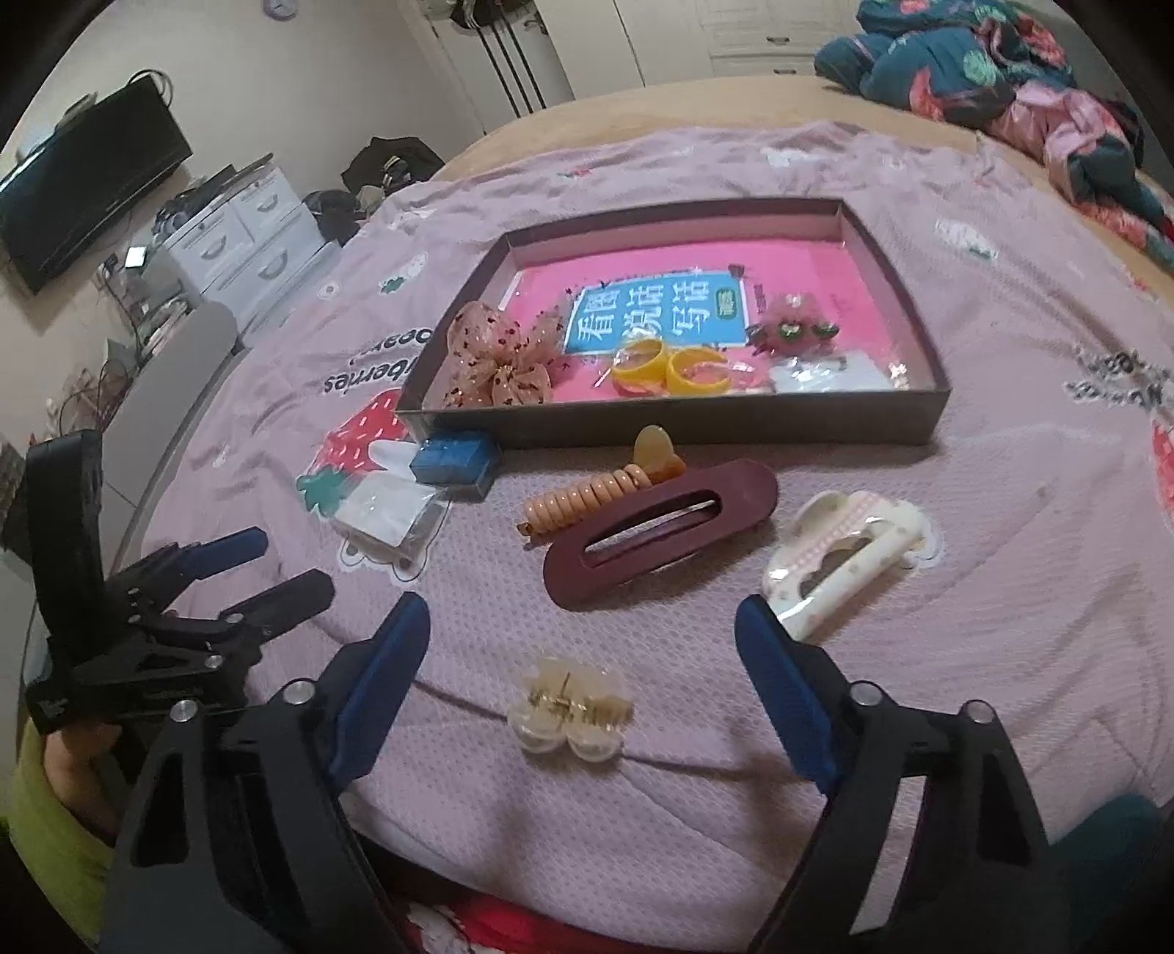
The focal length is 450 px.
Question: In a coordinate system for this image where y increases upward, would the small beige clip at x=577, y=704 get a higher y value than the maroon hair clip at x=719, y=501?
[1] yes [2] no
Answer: 2

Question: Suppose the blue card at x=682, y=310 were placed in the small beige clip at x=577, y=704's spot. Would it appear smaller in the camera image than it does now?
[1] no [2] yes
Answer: 1

